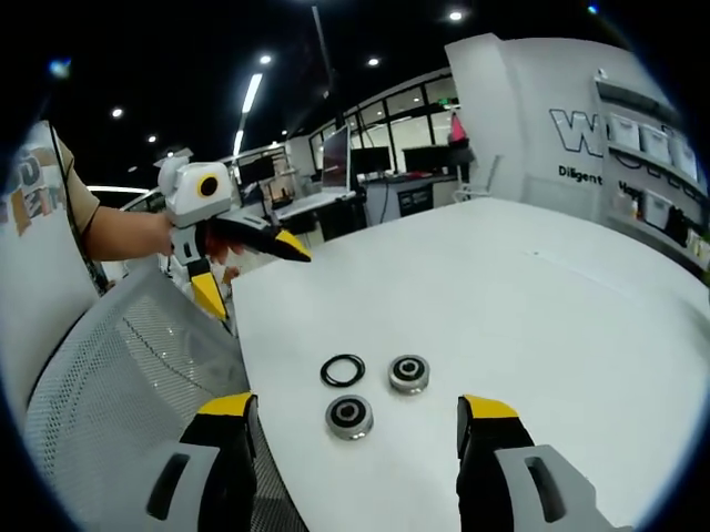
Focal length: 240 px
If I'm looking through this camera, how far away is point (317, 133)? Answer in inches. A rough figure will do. 162 in.
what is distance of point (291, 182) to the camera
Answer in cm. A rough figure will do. Estimated at 374 cm.
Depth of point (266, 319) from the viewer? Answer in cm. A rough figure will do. Estimated at 37 cm.
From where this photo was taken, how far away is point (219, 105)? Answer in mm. 2227 mm, roughly.
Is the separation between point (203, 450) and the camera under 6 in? Yes.
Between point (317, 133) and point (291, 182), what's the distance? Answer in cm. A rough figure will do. Somewhere around 143 cm.
